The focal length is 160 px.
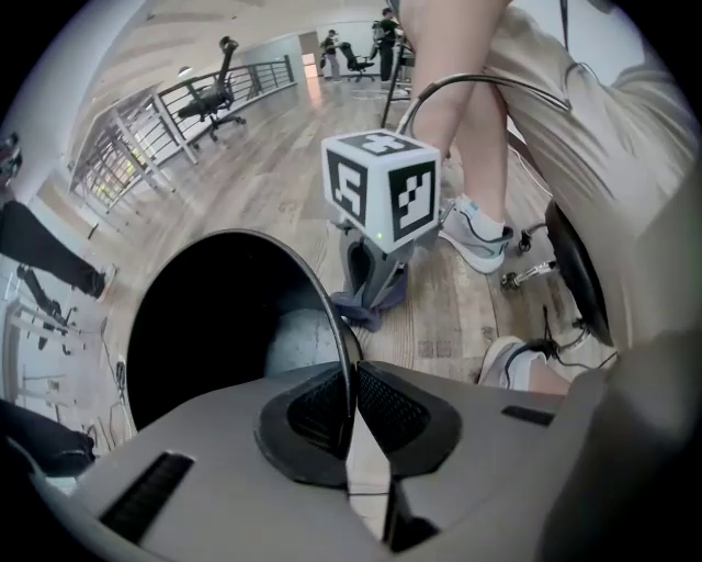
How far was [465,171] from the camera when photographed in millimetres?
262

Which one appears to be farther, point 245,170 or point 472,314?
point 245,170

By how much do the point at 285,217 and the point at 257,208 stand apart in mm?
143

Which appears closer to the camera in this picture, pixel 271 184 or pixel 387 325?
pixel 387 325

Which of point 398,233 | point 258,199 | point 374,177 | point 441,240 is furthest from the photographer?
point 258,199

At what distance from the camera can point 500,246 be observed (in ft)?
0.937

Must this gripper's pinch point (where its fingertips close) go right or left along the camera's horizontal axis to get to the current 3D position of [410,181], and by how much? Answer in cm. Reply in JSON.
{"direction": "right", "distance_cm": 3.0}

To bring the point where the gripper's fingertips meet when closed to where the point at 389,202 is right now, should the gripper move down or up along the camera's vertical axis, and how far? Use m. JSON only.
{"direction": "up", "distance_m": 0.103}

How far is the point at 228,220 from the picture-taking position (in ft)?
1.591

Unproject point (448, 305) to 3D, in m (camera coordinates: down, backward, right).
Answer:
(0.055, -0.324, 0.204)

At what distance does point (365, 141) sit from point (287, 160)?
2.440ft

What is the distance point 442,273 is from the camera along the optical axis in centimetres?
35.4

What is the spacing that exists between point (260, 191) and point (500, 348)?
0.844 meters

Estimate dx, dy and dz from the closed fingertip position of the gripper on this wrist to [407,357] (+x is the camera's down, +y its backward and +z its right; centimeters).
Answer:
(9.3, -17.9, 9.6)

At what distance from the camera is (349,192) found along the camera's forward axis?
0.383 feet

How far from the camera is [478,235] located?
292 mm

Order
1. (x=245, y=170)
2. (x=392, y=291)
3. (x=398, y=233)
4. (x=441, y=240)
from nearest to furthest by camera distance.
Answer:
1. (x=398, y=233)
2. (x=392, y=291)
3. (x=441, y=240)
4. (x=245, y=170)

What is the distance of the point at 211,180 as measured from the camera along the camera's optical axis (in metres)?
0.652

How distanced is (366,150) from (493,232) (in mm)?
337

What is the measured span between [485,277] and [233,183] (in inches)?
39.42

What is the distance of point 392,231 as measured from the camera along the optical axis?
0.112 m

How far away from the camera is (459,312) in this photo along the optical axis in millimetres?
316

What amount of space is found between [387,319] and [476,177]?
335 millimetres

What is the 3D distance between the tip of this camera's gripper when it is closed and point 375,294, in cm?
9.9

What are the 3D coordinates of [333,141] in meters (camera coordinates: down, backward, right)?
(-0.104, -0.101, -0.014)

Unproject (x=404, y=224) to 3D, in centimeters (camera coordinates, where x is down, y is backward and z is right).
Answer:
(-4.1, -11.5, 3.8)

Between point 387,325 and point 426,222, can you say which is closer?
point 426,222
